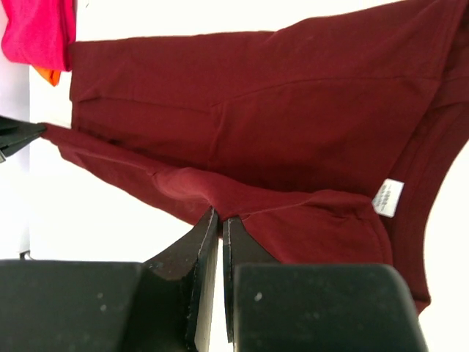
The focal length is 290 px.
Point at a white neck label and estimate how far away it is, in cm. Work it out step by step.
Pixel: (386, 199)
Endpoints: (381, 214), (392, 180)
Size in the image = √((392 − 381)² + (214 − 180)²) = 36 px
Physical size ≈ 3.1 cm
Distance = focal length × physical size ÷ size in the image = 290 × 3.1 ÷ 36 = 25.0 cm
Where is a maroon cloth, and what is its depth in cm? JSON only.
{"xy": [281, 128], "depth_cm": 29.6}
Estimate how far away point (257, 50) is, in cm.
29.8
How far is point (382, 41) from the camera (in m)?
0.23
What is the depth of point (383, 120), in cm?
23.9
